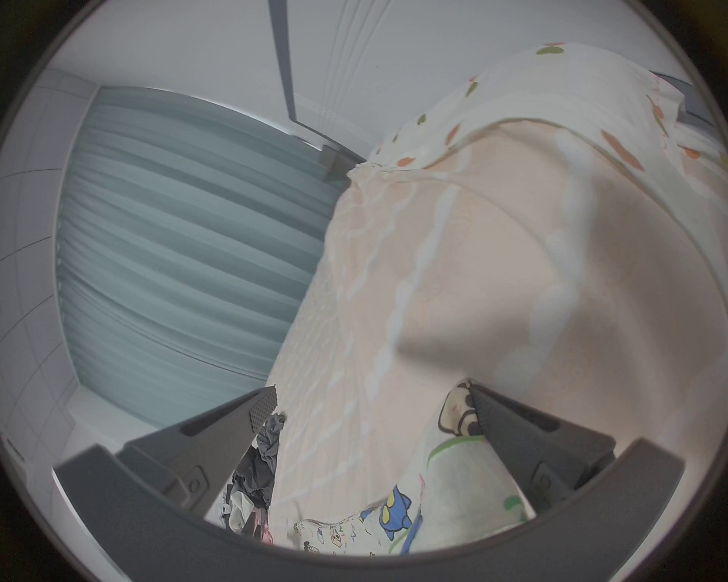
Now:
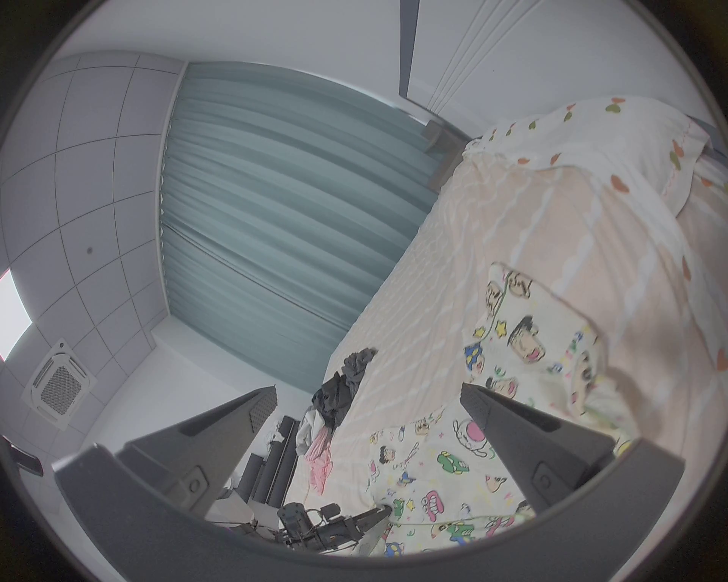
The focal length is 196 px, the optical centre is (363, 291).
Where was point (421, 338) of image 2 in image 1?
[319, 411]
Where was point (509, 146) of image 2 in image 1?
[395, 153]
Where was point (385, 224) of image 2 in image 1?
[286, 261]
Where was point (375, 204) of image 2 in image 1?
[272, 241]
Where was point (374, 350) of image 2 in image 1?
[283, 416]
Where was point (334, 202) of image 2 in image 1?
[228, 242]
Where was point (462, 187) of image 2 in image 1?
[342, 214]
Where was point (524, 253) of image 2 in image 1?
[407, 329]
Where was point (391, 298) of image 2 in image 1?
[295, 348]
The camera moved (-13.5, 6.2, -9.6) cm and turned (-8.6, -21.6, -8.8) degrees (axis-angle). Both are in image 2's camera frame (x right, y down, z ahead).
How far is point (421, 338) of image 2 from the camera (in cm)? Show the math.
Match in image 1: (319, 411)
Lens distortion: too large to triangulate
Estimated depth ≈ 52.0 cm
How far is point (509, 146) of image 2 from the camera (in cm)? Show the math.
Match in image 1: (395, 153)
Lens distortion: too large to triangulate
Estimated depth ≈ 31.6 cm
